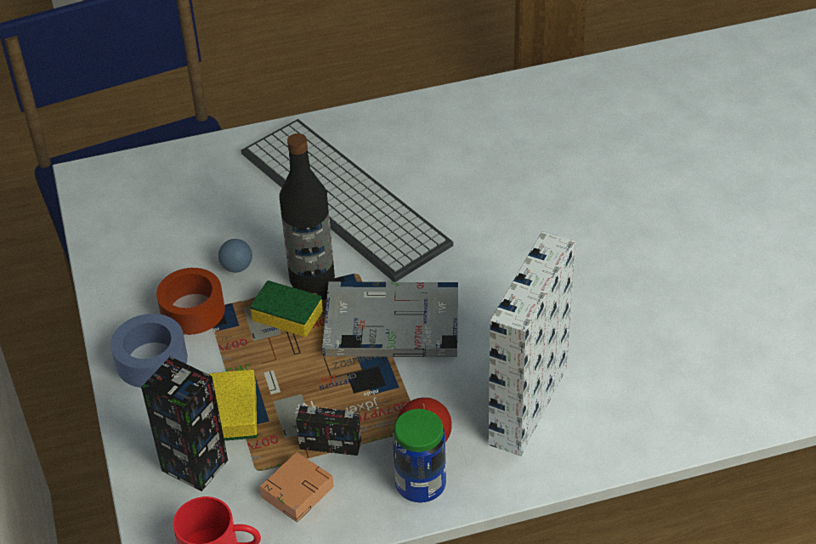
The bottle near [306, 222] — depth? Measure in meters. Round it.
Answer: From where the picture was taken, the bottle near [306, 222] is about 2.4m away.
What is the depth value of the box near [328, 430]? Measure in meters. Round it.
Answer: The z-distance from the camera to the box near [328, 430] is 2.2m.
What is the direct line distance between the spot at pixel [472, 385] and the spot at pixel [209, 469]? Measure in meters. Round it.
Answer: The vector from the spot at pixel [472, 385] to the spot at pixel [209, 469] has a length of 0.4m.
Which of the two, the keyboard near [356, 204] or the spot at pixel [209, 469], is further from the camera?
Answer: Checking the keyboard near [356, 204] against the spot at pixel [209, 469], the farther from the camera turns out to be the keyboard near [356, 204].
In this picture, how far from the camera is the spot at pixel [586, 19]? Measure in meters. Round it.
Answer: From the lens, the spot at pixel [586, 19] is about 4.5m away.
